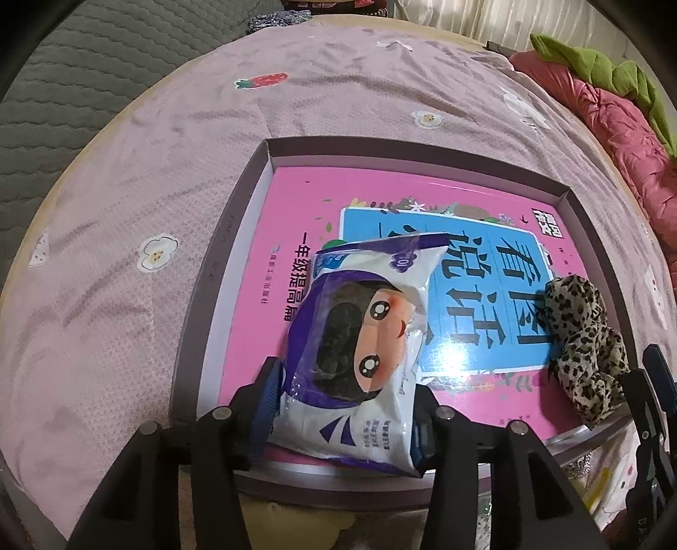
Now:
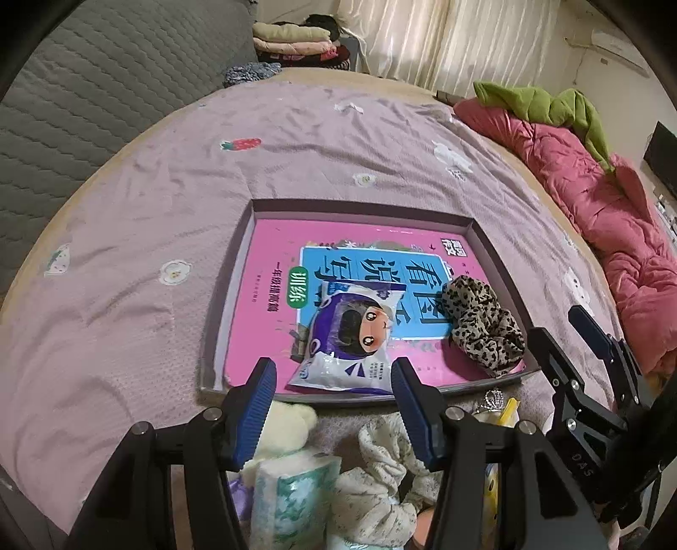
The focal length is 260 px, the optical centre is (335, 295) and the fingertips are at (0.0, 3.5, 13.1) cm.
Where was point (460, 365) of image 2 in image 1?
[556, 412]
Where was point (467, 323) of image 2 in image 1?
[581, 354]
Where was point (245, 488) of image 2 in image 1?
out of view
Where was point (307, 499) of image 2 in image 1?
out of view
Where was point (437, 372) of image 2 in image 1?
[530, 422]
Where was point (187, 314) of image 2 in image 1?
[169, 318]
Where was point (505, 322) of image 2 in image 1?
[617, 354]
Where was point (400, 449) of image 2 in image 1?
out of view
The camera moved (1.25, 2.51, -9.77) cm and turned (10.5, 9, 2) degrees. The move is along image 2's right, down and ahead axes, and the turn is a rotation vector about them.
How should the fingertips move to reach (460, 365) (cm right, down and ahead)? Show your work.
Same point in image 1: (556, 412)
Lens distortion: too large to triangulate
Depth by eye ≈ 21.3 cm
Right of the camera ≈ 11.5 cm
Down from the camera ≈ 6.4 cm
From the fingertips = (right, down, depth) - fingertips = (11.5, 6.4, 21.3) - (0.0, 3.5, 13.1) = (11.5, 2.9, 8.2) cm
Between the fingers? no
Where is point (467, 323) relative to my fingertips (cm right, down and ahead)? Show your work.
Same point in image 1: (581, 354)
Lens distortion: too large to triangulate
Depth by eye ≈ 21.1 cm
Right of the camera ≈ 11.8 cm
Down from the camera ≈ 2.5 cm
From the fingertips = (right, down, depth) - fingertips = (11.8, 2.5, 21.1) - (0.0, 3.5, 13.1) = (11.8, -1.0, 8.0) cm
Between the fingers? no
